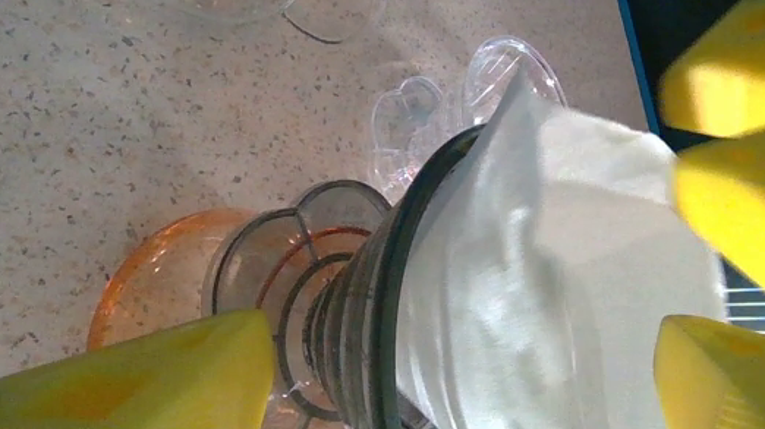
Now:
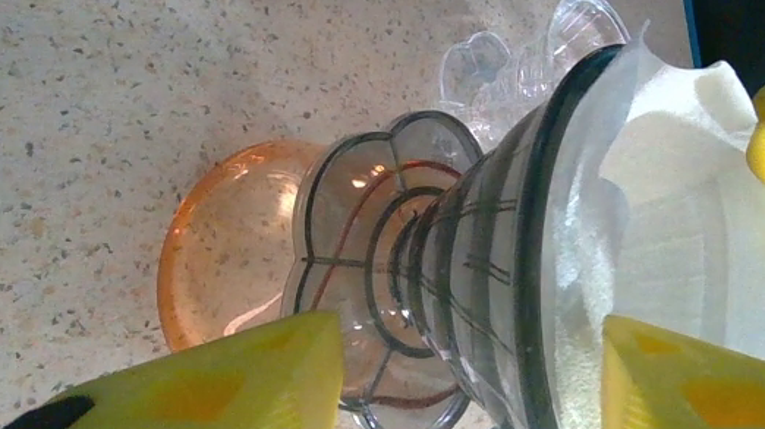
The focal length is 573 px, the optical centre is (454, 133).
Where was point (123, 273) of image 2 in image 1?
[51, 359]
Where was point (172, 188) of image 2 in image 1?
[99, 268]
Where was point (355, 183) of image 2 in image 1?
[264, 259]
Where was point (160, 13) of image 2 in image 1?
[78, 99]
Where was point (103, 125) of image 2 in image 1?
[23, 215]
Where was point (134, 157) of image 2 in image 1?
[57, 243]
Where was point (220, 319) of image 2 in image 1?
hidden
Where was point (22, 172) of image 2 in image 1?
out of view
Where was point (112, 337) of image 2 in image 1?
hidden
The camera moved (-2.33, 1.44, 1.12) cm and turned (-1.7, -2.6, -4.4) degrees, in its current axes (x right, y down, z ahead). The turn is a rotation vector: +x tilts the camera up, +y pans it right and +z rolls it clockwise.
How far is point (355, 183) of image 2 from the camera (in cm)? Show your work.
Match in image 1: (264, 259)
Lens distortion: small
Without the rotation = (264, 259) rotated by (1.7, 2.6, 4.4) degrees = (285, 226)
Disparity in x = 285 - 355 = -70 px
Pixels from centre = 285 - 454 = -169 px
Depth = (focal length · move right - pixels from centre · move ahead) / disparity = (573 · (-2.33) - (-169) · 1.12) / (-70) = (-1335.09 - (-189.28)) / (-70) = -1145.81 / (-70) = 16.4 cm
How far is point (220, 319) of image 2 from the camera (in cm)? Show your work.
Match in image 1: hidden, so can't triangulate
Estimated depth ≈ 21.5 cm
